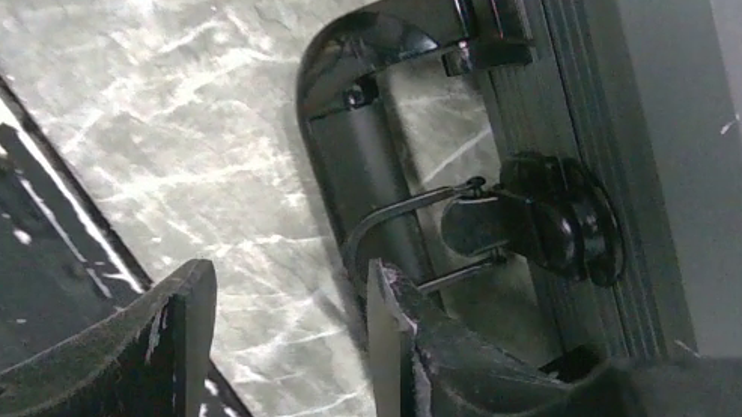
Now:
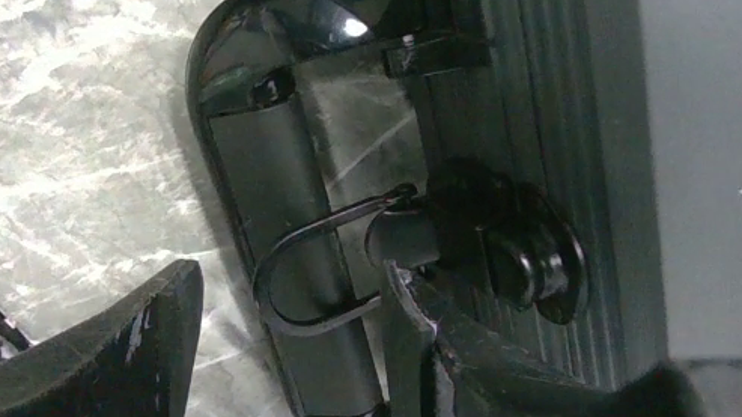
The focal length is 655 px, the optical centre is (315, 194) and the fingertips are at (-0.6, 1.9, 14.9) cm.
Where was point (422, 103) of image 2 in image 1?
[489, 104]
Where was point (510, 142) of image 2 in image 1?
[553, 126]
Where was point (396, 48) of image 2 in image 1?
[452, 52]
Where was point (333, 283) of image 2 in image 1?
[416, 262]
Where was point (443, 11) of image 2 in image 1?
[490, 21]
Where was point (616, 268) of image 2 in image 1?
[638, 222]
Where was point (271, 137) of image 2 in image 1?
[358, 134]
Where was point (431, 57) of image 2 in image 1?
[481, 57]
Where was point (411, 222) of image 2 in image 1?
[480, 208]
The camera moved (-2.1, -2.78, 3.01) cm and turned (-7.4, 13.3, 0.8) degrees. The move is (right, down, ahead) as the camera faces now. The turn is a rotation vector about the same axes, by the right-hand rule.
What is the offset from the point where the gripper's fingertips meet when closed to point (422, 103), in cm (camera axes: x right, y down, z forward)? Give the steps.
Same point in image 1: (489, 104)
Lens distortion: small
With the camera's turn undone = (489, 104) rotated by (7.4, -13.3, -0.8) degrees = (333, 19)
Shift in x = 333 − 422 = -89 px
Pixels from centre = 333 − 315 = 18 px
Depth = (focal length × move right − pixels from centre × move ahead) ÷ shift = (655 × (-2.1) − 18 × 3.01) ÷ (-89) = (-1375.5 − 54.18) ÷ (-89) = -1429.68 ÷ (-89) = 16.1 cm
Right of the camera = (x − centre x) × depth ÷ focal length = (422 − 315) × 16.1 ÷ 655 = 2.6 cm
Down from the camera = (y − centre y) × depth ÷ focal length = (103 − 194) × 16.1 ÷ 655 = -2.2 cm
Offset = (right, down, depth) − fingertips = (2.6, -2.2, 16.1) − (-0.6, 1.9, 14.9) = (3.2, -4.1, 1.2) cm
Between the fingers? no
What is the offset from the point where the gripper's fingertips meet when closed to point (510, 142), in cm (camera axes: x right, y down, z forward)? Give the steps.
Same point in image 1: (553, 126)
Lens distortion: small
With the camera's turn undone = (553, 126) rotated by (7.4, -13.3, -0.8) degrees = (393, 42)
Shift in x = 393 − 510 = -117 px
Pixels from centre = 393 − 315 = 78 px
Depth = (focal length × move right − pixels from centre × move ahead) ÷ shift = (655 × (-2.1) − 78 × 3.01) ÷ (-117) = (-1375.5 − 234.78) ÷ (-117) = -1610.28 ÷ (-117) = 13.8 cm
Right of the camera = (x − centre x) × depth ÷ focal length = (510 − 315) × 13.8 ÷ 655 = 4.1 cm
Down from the camera = (y − centre y) × depth ÷ focal length = (142 − 194) × 13.8 ÷ 655 = -1.1 cm
Offset = (right, down, depth) − fingertips = (4.1, -1.1, 13.8) − (-0.6, 1.9, 14.9) = (4.7, -3.0, -1.1) cm
Between the fingers? no
